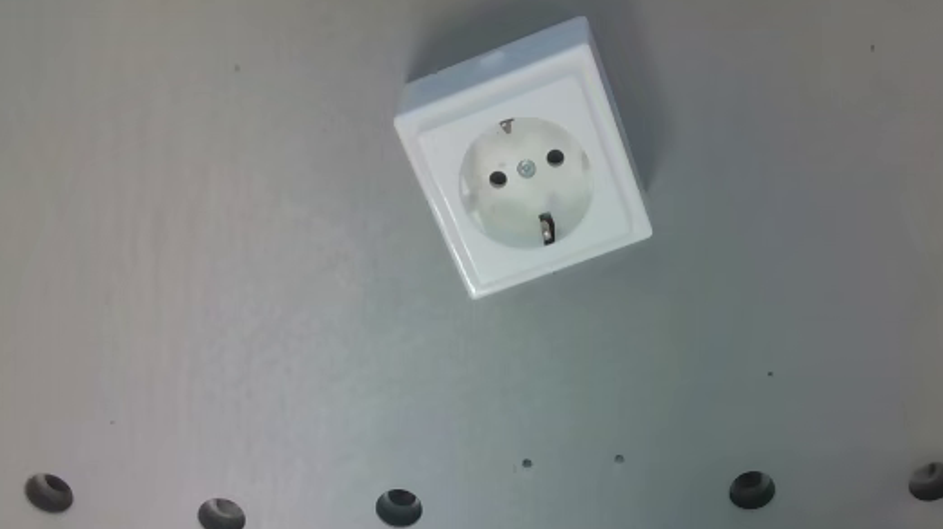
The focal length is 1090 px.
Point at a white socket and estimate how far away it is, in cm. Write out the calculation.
Location: (510, 134)
Edges: (485, 57), (560, 267)
Apparent size = √((560 - 485)² + (267 - 57)²) = 223 px
Actual size ≈ 6.7 cm
Depth = focal length × actual size / apparent size = 1090 × 6.7 / 223 = 32.7 cm
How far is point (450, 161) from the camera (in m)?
0.32
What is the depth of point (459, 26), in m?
0.34
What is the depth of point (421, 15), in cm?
34.3
